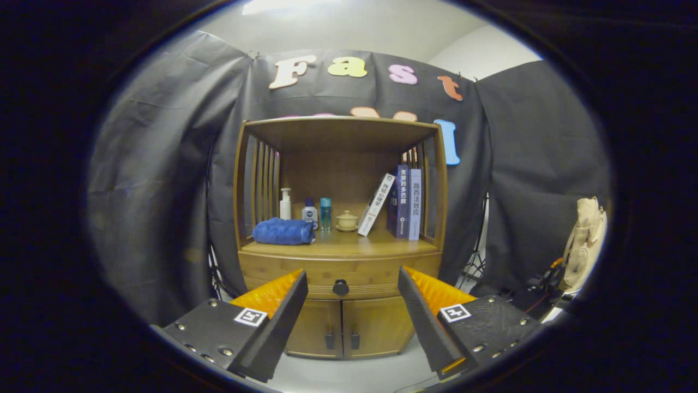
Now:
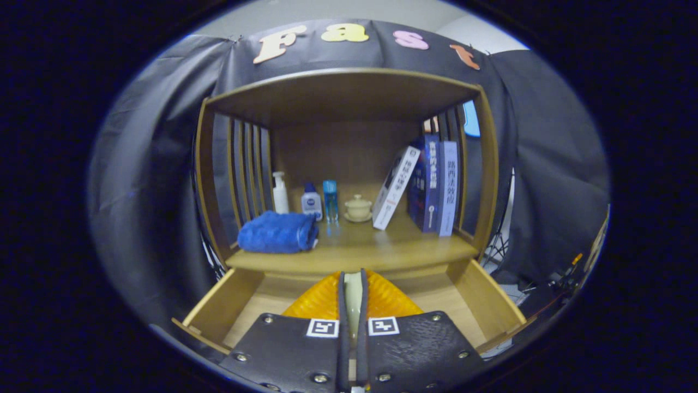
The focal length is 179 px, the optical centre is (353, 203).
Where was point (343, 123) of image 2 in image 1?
[339, 153]
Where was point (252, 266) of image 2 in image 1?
[263, 252]
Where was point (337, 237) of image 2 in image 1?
[329, 240]
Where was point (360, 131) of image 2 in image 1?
[352, 160]
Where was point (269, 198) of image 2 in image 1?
[276, 208]
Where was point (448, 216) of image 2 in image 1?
[415, 224]
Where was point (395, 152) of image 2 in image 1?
[378, 178]
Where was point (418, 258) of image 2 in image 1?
[389, 250]
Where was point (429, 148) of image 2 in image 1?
[400, 174]
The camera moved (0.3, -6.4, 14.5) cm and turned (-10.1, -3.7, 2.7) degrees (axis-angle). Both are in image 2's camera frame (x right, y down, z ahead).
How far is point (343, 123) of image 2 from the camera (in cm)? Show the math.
Same point in image 1: (339, 153)
Lens distortion: too large to triangulate
Estimated depth ≈ 55.5 cm
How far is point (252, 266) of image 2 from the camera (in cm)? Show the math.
Same point in image 1: (263, 252)
Lens distortion: too large to triangulate
Estimated depth ≈ 28.9 cm
